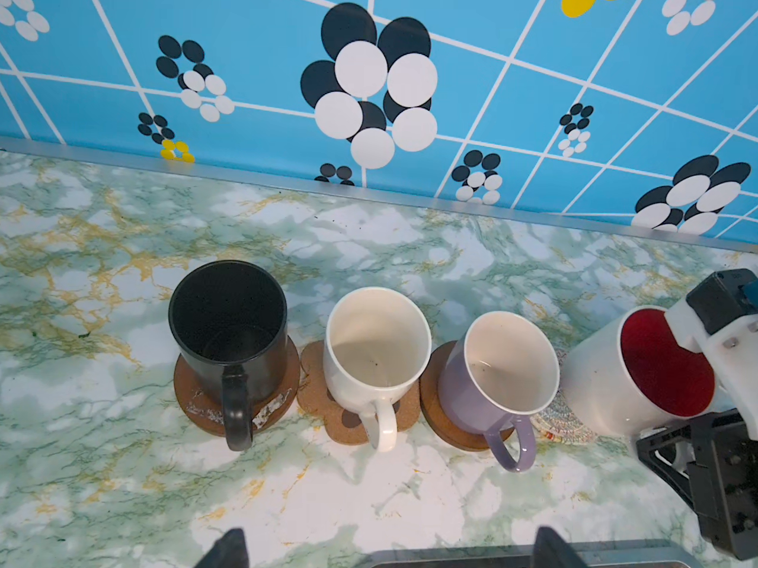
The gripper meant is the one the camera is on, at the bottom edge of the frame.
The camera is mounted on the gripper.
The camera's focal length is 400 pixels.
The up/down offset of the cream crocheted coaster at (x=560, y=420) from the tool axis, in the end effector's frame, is 19 cm down.
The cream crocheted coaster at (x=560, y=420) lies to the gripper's right.
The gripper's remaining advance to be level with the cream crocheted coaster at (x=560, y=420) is 27 cm.
